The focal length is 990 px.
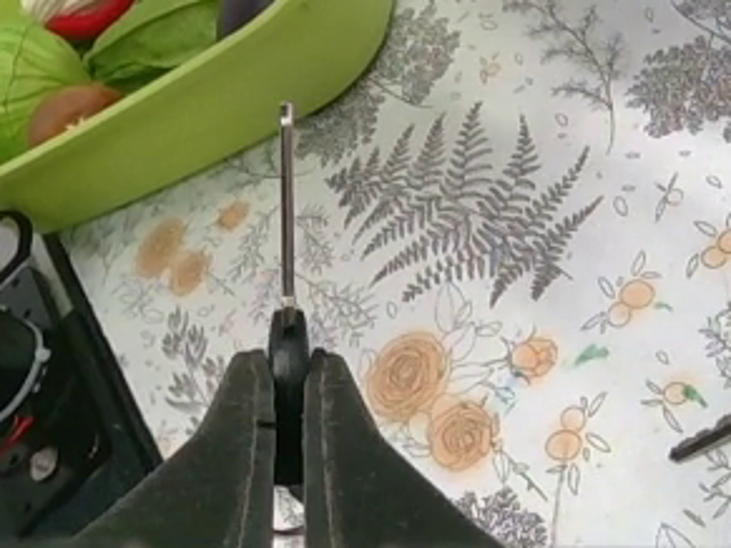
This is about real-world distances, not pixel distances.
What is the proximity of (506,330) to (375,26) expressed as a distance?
0.683ft

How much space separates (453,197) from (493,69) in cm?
7.3

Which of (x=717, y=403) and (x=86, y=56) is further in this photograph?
(x=86, y=56)

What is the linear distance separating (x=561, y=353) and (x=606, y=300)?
1.00 inches

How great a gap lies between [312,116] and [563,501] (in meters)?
0.28

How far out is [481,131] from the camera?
0.45 m

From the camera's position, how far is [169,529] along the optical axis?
0.268 feet

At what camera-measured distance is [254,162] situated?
1.812ft

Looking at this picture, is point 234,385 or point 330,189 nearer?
point 234,385

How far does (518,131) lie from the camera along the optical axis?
44.0 centimetres

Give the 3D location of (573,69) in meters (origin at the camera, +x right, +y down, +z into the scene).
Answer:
(0.092, -0.091, 0.440)

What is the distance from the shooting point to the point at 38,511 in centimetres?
49.8

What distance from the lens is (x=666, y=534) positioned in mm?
311

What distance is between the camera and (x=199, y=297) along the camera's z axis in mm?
517

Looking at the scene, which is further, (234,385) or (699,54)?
(699,54)

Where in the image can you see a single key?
(285,224)

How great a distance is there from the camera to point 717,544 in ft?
0.99

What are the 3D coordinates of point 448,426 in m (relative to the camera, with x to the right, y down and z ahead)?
(0.031, 0.058, 0.380)
